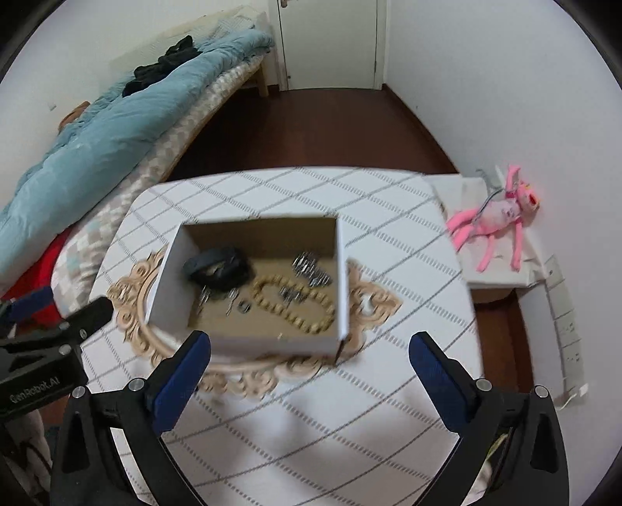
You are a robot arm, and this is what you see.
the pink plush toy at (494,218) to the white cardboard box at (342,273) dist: 632 millimeters
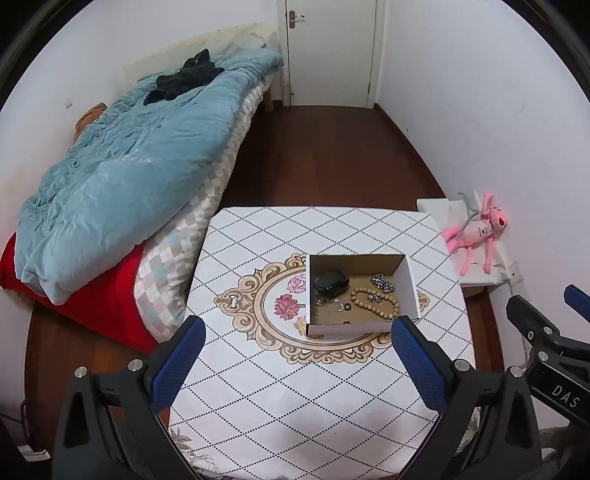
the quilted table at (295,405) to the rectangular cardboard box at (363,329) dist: 160 millimeters
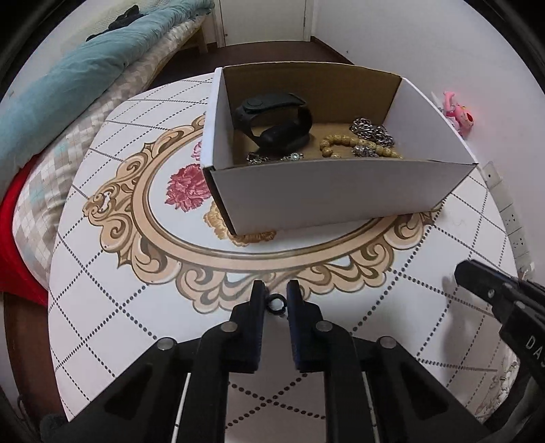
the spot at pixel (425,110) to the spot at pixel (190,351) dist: 225 millimeters
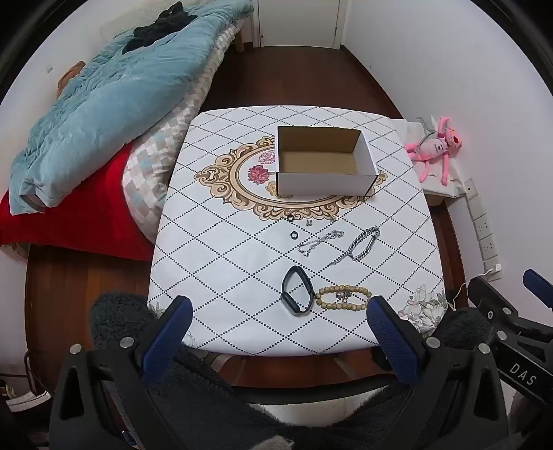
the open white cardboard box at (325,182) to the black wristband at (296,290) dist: 184 millimeters
